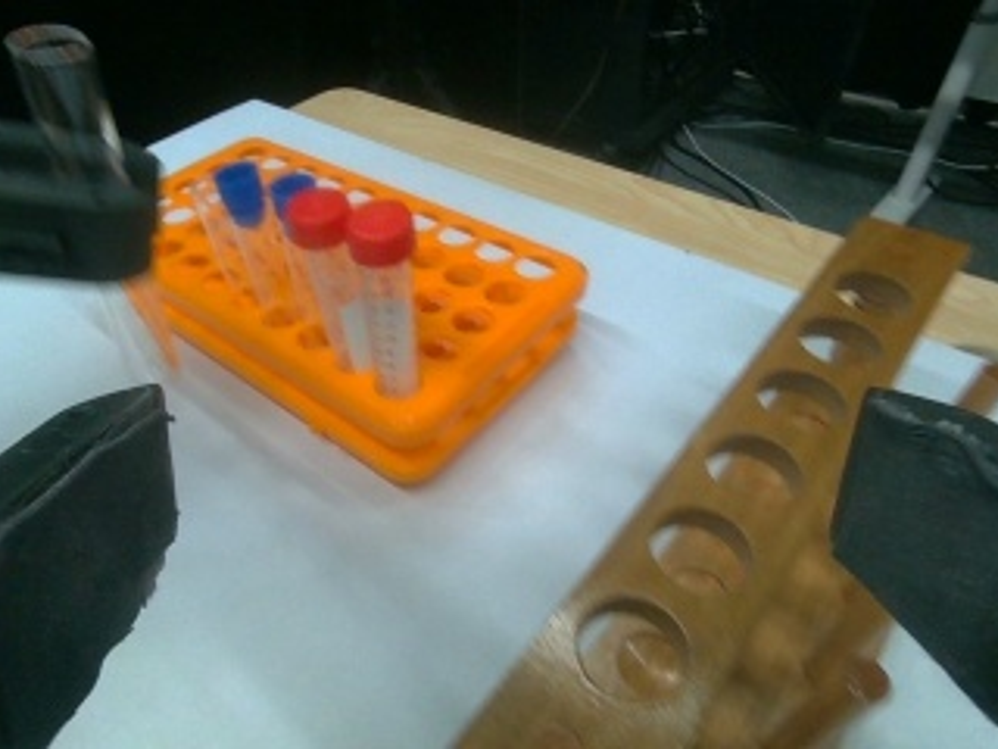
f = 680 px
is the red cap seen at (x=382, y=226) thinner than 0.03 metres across Yes
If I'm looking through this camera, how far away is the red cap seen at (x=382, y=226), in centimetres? 20.0
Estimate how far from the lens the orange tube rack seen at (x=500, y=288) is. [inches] 11.6
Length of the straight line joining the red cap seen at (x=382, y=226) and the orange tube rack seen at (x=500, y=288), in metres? 0.105
